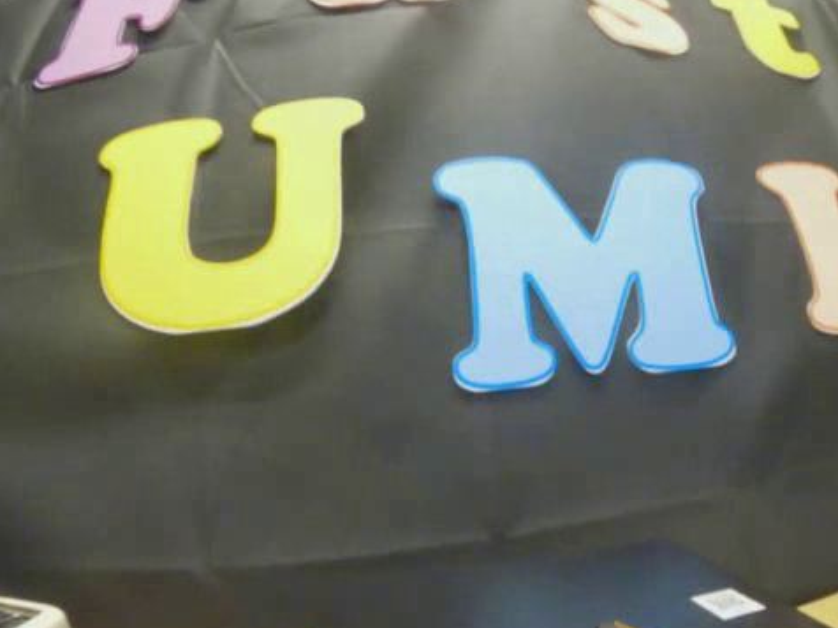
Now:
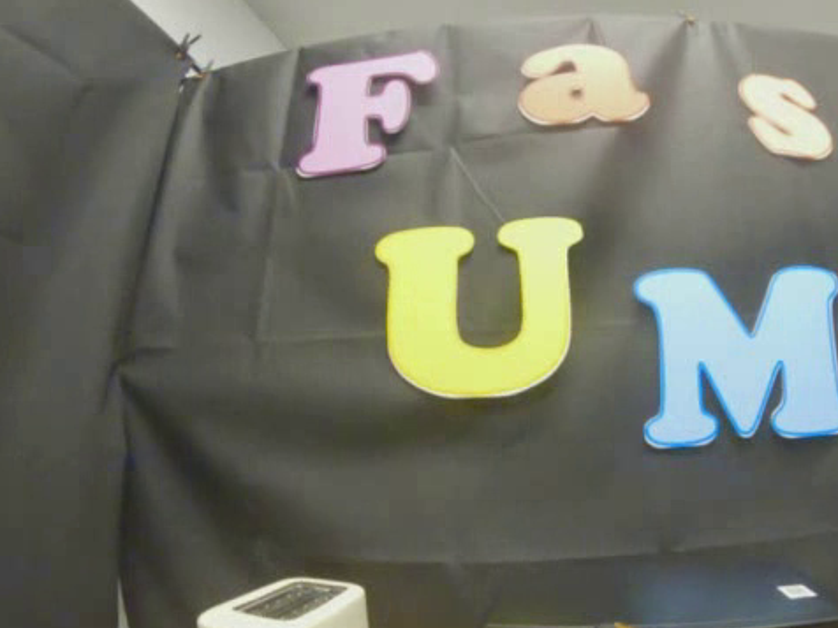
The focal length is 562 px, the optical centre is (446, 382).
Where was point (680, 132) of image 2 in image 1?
[504, 17]
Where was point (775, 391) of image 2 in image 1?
[630, 310]
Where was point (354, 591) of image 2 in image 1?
[50, 616]
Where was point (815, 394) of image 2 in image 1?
[684, 315]
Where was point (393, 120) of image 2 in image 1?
[154, 17]
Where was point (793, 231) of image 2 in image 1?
[644, 124]
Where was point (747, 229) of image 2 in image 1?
[585, 118]
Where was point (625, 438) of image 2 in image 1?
[429, 381]
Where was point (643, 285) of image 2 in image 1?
[445, 177]
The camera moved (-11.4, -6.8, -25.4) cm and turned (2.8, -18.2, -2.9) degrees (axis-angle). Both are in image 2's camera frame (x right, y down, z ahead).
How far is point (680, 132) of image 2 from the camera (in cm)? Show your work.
Same point in image 1: (504, 17)
Lens distortion: too large to triangulate
Estimated depth: about 95.8 cm
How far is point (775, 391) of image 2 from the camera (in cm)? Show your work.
Same point in image 1: (630, 310)
Lens distortion: too large to triangulate
Estimated depth: about 81.5 cm
